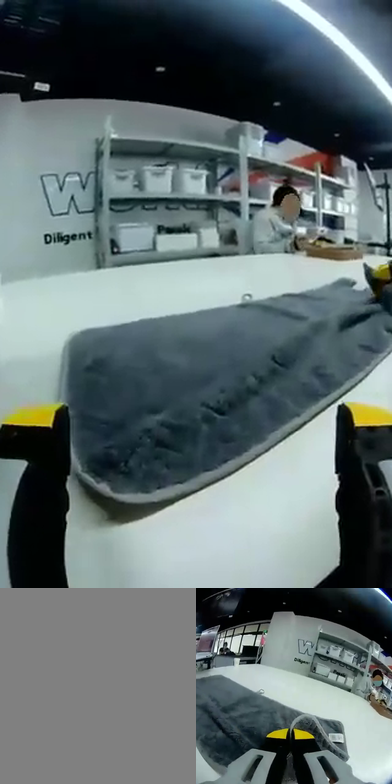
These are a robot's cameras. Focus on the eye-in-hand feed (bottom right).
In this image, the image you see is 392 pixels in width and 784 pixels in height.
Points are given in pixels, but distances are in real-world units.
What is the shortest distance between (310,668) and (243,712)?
255.1 cm

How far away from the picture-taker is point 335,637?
5.828 feet

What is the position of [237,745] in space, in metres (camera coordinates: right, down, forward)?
(-0.106, 0.115, 0.110)

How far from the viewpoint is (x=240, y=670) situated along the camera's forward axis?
63.5cm

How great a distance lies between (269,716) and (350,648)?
2922mm

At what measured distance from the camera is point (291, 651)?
2.641 m

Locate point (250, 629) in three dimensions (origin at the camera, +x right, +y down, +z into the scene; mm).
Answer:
(-2088, -2875, 3269)

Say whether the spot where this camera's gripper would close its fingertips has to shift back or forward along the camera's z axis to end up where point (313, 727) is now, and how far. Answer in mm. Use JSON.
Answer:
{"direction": "forward", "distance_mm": 77}

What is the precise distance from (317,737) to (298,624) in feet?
10.094

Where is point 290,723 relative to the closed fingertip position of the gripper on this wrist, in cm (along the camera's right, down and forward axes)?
(-0.9, 4.2, 9.4)

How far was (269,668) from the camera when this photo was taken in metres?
1.005

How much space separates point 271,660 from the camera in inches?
110.41

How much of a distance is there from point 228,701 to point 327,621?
3.199 m

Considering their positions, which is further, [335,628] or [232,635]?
[232,635]

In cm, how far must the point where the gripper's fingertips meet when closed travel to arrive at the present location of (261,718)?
12.8

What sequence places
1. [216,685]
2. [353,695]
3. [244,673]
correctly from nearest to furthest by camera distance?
1. [216,685]
2. [244,673]
3. [353,695]

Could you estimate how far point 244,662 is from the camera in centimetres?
234.9

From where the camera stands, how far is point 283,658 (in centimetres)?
275.0

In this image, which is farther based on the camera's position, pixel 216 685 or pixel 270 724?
pixel 216 685

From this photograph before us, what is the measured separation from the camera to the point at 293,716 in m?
0.251

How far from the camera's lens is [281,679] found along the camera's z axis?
2.140 ft

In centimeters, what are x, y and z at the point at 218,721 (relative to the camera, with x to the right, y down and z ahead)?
(-17.3, 8.1, 12.8)

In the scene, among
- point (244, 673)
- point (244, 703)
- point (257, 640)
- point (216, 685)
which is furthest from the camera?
point (257, 640)

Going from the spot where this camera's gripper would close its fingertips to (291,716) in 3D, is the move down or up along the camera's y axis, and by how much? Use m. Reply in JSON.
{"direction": "down", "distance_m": 0.032}

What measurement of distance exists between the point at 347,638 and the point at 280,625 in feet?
7.447

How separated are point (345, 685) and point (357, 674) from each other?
70.7 centimetres

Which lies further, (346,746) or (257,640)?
(257,640)
